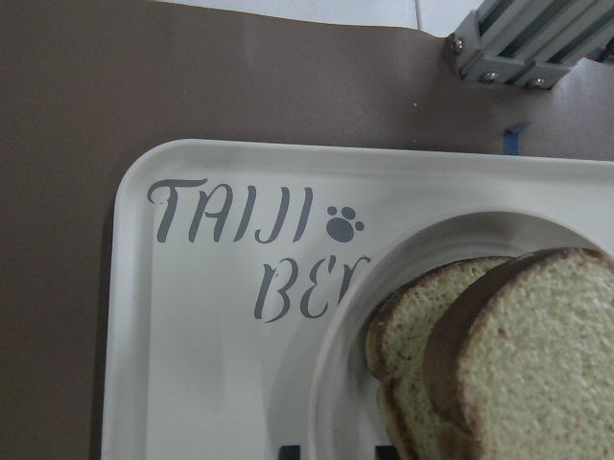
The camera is 21.2 cm above the tabletop.
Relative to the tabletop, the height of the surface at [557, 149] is 0.0 cm.
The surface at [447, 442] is 6.7 cm above the tabletop.
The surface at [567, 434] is 7.9 cm above the tabletop.
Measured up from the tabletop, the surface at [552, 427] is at 7.9 cm.
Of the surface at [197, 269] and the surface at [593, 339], the surface at [197, 269] is lower.
